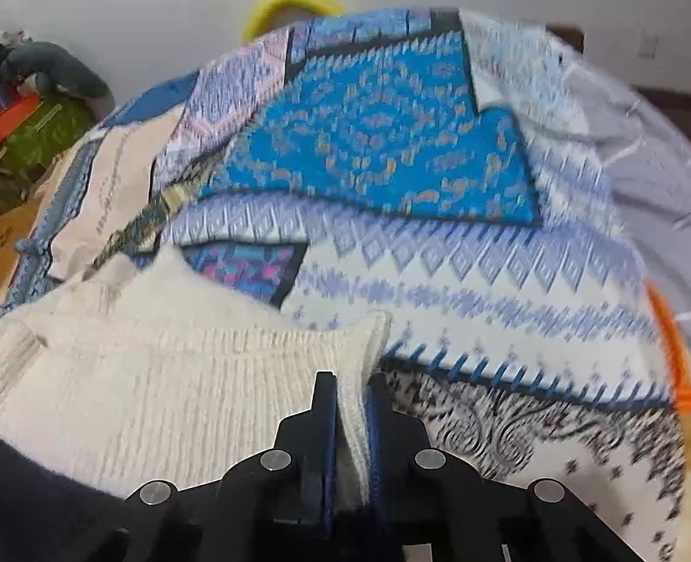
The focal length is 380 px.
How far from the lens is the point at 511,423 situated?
0.152 metres

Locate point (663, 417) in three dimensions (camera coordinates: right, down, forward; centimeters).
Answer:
(16.5, 6.9, 13.8)

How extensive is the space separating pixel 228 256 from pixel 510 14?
1.280 meters

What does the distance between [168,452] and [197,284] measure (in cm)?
8.6

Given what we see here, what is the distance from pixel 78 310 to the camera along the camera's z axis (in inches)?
7.40

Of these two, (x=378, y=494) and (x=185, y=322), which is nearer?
(x=378, y=494)

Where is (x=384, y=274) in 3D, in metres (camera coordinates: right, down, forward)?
(0.021, -0.004, 0.208)

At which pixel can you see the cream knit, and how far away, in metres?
[158, 397], 0.137 metres

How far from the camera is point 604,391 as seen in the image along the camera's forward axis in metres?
0.156

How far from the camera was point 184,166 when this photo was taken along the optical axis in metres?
0.389

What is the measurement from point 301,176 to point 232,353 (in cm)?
15.4

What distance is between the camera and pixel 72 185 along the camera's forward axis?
0.489 meters

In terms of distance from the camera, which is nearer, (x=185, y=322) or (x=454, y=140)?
(x=185, y=322)

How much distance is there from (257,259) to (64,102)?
5.419ft

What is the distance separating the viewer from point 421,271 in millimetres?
211

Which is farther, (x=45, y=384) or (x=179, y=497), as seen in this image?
(x=45, y=384)

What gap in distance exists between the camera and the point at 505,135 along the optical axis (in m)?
0.259

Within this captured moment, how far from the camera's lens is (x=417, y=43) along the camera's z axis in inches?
14.26
